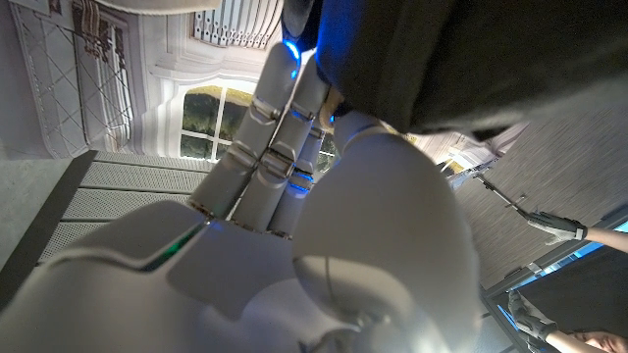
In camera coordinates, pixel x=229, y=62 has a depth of 431 mm.
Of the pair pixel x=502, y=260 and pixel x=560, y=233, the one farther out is pixel x=502, y=260.
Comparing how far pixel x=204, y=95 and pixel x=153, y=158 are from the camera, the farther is pixel x=153, y=158.
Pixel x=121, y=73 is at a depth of 380 mm.
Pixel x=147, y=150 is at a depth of 535 mm.
